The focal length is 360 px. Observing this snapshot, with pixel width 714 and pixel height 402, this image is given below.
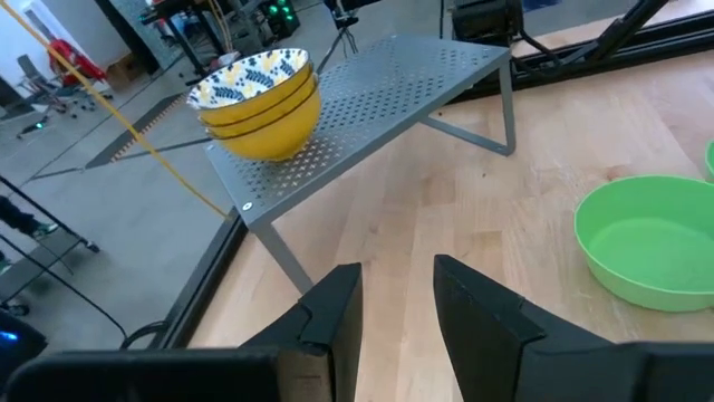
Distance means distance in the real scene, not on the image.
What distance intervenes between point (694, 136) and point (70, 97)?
5.919 metres

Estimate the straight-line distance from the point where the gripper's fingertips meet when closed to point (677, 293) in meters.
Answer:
0.245

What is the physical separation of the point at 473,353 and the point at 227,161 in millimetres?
380

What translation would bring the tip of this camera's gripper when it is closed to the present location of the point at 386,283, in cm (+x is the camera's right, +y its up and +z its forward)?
(1.8, -6.3, 26.8)

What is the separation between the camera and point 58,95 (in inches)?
173.92

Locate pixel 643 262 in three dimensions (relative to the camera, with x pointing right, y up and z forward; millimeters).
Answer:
(235, -48, 296)

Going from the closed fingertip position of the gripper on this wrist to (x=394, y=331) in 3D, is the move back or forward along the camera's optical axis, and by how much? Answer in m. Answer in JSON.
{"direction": "forward", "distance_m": 0.227}

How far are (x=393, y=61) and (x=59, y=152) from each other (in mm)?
4755

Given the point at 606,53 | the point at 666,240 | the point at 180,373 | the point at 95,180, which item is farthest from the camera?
the point at 95,180

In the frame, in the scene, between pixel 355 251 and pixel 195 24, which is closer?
pixel 355 251

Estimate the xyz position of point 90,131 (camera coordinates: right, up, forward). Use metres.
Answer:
(-3.051, 0.833, 4.050)

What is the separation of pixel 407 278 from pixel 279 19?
4.015m

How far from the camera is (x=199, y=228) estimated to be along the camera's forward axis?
6.689ft

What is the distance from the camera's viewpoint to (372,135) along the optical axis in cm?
33.7

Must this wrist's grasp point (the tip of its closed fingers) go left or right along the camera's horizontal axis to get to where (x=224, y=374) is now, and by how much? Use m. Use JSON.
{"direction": "left", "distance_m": 0.024}

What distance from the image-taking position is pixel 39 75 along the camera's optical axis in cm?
426.4

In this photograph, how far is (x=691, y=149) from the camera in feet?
1.186

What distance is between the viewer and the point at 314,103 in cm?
32.4

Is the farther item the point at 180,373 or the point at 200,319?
the point at 200,319

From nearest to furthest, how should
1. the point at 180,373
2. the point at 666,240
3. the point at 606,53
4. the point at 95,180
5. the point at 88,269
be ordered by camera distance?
the point at 180,373 → the point at 666,240 → the point at 606,53 → the point at 88,269 → the point at 95,180

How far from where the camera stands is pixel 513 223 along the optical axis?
374mm

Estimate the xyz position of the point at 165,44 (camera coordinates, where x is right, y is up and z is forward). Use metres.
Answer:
(-2.279, 1.882, 4.195)

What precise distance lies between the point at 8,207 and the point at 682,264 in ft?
10.112

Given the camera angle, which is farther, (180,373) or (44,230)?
(44,230)

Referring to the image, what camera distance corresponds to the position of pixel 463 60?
0.380 meters

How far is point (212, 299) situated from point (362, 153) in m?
0.282

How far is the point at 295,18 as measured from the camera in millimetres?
3899
